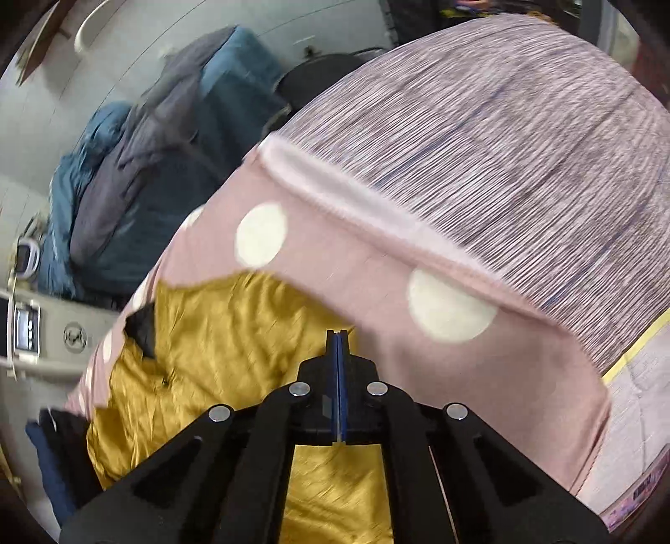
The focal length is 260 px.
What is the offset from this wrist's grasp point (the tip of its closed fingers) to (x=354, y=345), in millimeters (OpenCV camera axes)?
(16, 15, 54)

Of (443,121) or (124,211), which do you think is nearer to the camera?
(443,121)

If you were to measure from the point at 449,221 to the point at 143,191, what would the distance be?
749mm

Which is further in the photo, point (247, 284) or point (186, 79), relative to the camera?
point (186, 79)

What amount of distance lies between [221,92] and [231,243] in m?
0.474

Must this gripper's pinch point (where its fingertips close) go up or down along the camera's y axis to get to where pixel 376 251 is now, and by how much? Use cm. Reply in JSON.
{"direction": "up", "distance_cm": 5.5}

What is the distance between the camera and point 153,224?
0.707 meters

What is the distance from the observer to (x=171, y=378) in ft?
0.797

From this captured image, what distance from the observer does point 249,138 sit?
60.5 cm

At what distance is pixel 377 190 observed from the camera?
0.209 metres

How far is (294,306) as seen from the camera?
19.4cm

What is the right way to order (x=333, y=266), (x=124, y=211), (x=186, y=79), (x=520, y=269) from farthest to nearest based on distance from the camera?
(x=124, y=211)
(x=186, y=79)
(x=333, y=266)
(x=520, y=269)

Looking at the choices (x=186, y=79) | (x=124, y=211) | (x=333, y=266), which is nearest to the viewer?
(x=333, y=266)

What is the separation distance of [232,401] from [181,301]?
4.64 inches

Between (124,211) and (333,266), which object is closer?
(333,266)

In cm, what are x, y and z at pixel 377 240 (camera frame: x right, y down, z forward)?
(3.6, -2.7, 19.8)

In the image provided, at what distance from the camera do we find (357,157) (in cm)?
22.5

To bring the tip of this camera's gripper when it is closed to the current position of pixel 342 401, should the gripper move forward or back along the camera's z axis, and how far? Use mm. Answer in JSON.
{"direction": "back", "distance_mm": 52}

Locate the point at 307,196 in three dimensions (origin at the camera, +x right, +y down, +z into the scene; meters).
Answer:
(-0.023, -0.074, 0.233)

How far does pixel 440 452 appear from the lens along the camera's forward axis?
0.197ft

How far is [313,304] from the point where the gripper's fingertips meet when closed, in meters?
0.072

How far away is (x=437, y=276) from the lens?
17.5 centimetres

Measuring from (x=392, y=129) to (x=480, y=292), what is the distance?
170 mm

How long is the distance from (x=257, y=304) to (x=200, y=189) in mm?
589

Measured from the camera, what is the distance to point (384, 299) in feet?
0.609

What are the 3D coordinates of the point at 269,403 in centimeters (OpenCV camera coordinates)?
(-1.9, 3.9, 7.0)

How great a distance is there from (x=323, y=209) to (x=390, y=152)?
83 mm
